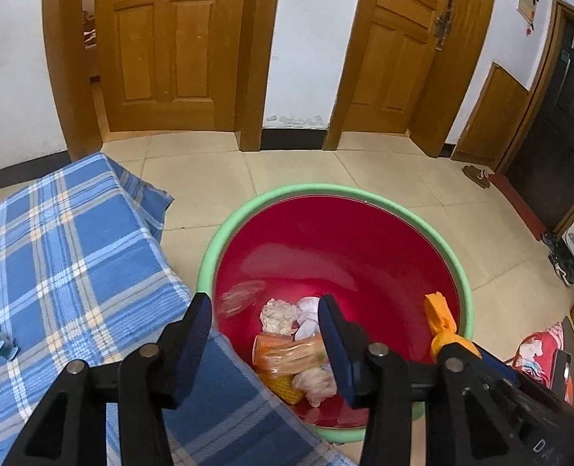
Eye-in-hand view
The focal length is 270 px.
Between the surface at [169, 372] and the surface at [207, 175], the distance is 1.125 m.
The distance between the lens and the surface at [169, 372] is 0.067 m.
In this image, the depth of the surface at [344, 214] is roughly 0.290 m.
